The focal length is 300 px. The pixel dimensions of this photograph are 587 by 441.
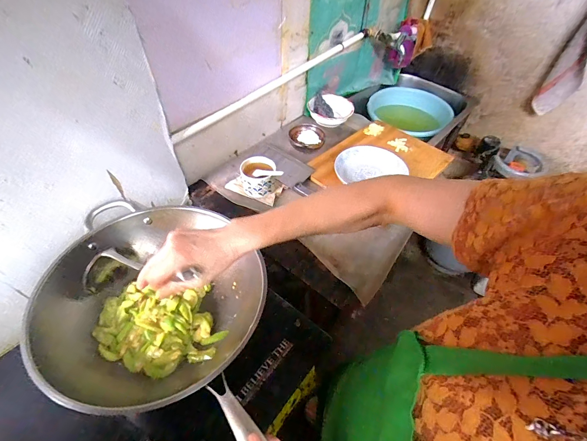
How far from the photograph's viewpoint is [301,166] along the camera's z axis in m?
0.84

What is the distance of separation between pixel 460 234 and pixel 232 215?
56.7 cm

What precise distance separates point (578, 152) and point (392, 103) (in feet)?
2.42

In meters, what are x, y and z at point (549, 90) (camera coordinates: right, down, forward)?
(0.948, -0.479, 1.094)

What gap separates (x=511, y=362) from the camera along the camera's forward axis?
0.603 ft

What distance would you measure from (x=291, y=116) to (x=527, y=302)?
92.4 cm

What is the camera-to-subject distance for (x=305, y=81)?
951 mm

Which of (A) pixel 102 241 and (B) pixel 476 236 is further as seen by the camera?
(A) pixel 102 241

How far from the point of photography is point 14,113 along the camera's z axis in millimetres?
439

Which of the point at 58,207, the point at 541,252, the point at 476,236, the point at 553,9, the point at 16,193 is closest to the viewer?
the point at 541,252

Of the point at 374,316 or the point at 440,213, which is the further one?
the point at 374,316

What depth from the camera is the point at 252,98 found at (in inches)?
32.25

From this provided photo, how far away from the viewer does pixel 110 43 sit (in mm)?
479

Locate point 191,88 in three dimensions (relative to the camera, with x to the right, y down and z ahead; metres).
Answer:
(-0.240, -0.311, 0.697)

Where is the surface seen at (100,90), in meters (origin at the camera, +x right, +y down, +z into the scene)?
(-0.329, -0.221, 0.504)

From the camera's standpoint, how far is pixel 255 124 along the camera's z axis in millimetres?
902

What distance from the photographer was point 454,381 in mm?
206

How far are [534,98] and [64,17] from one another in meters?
1.44

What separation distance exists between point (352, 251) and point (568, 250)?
1.588 feet

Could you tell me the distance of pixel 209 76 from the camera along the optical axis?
69.0cm

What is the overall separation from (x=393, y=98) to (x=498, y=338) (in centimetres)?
128.3

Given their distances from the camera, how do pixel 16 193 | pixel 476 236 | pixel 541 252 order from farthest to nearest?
pixel 16 193 > pixel 476 236 > pixel 541 252

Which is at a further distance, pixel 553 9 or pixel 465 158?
pixel 465 158
